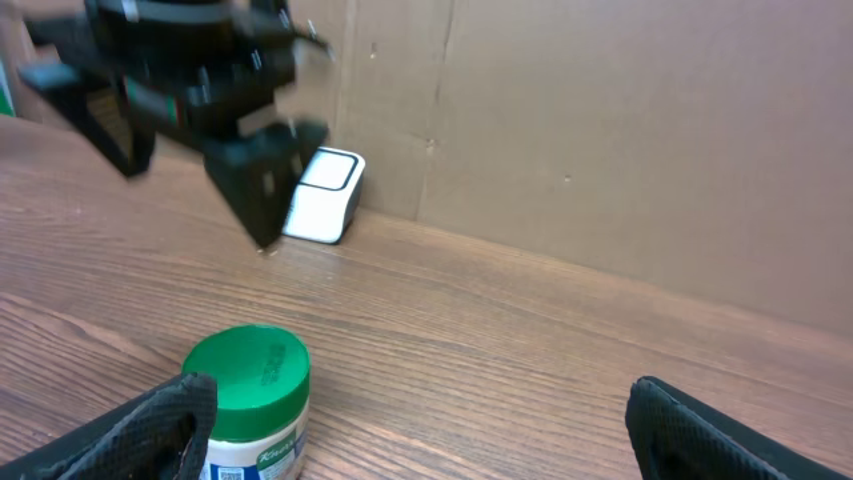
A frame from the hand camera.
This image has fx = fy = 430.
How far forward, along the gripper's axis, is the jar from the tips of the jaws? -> approximately 4.5 inches
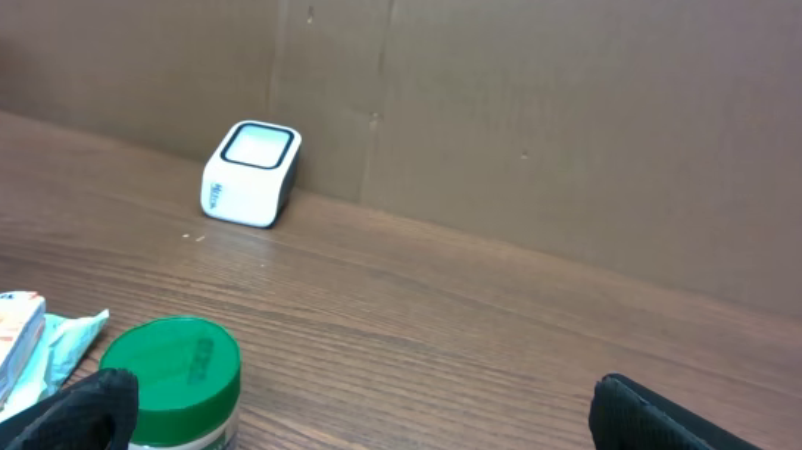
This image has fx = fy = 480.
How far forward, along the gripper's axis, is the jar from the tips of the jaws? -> approximately 4.5 inches
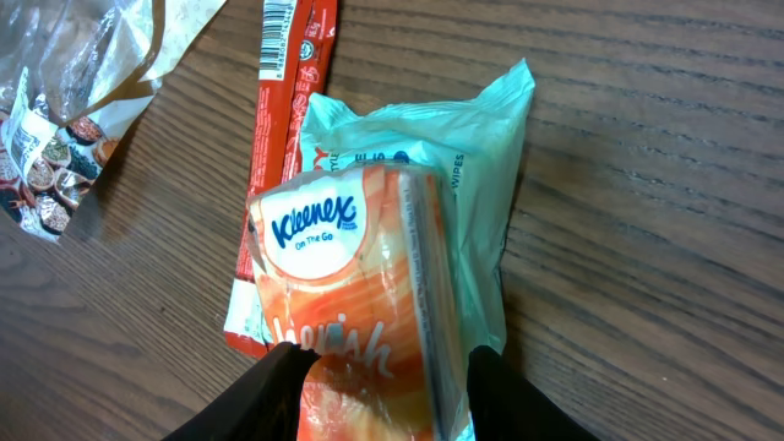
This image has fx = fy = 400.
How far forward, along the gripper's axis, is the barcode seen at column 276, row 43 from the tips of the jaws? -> approximately 3.8 inches
